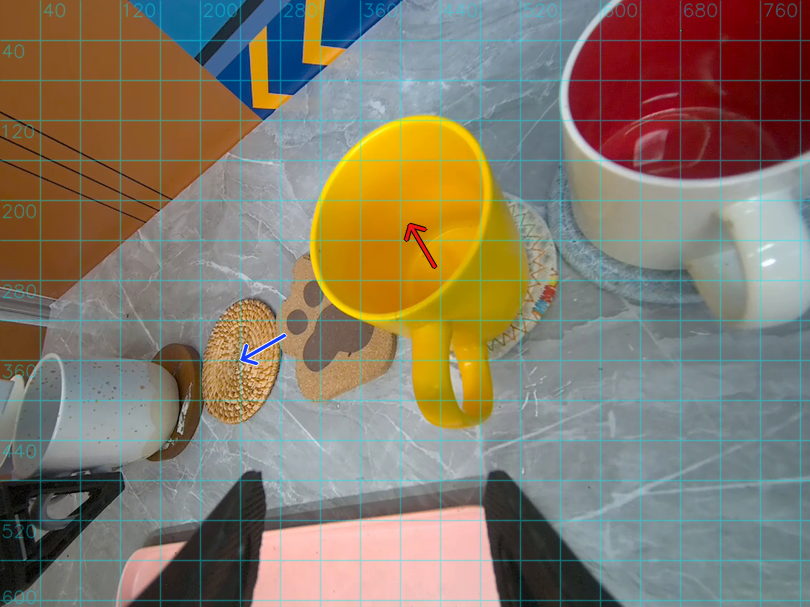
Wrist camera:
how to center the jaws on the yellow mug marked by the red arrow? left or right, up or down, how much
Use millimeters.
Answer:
right by 20 millimetres and up by 31 millimetres
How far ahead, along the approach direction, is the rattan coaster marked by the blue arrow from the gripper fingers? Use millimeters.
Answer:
about 194 millimetres
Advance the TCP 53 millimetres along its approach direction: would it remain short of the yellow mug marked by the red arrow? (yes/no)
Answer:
yes
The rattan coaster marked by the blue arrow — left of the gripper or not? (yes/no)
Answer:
yes
